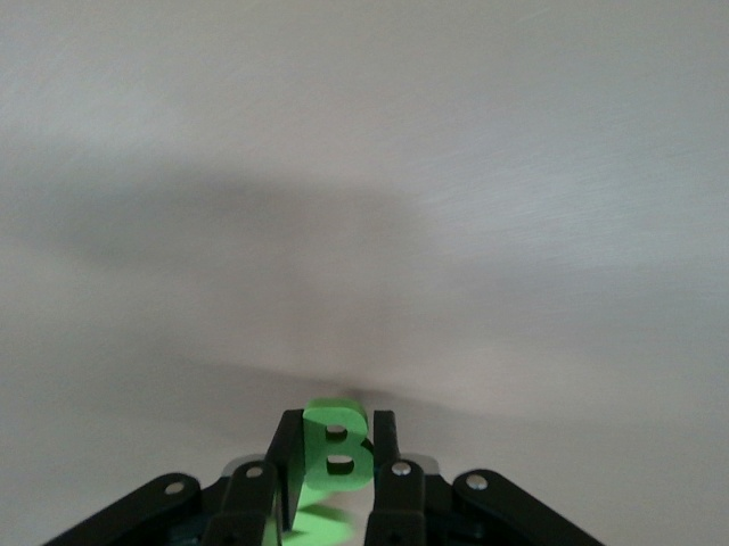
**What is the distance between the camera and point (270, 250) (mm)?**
I'd estimate 165 mm.

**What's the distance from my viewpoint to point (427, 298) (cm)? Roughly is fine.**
I'd estimate 17 cm.

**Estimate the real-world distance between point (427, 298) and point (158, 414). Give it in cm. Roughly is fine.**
12 cm

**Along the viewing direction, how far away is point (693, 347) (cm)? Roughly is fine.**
Close to 17 cm.

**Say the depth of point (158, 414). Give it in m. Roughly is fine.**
About 0.17 m.

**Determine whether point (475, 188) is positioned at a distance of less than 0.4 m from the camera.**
yes

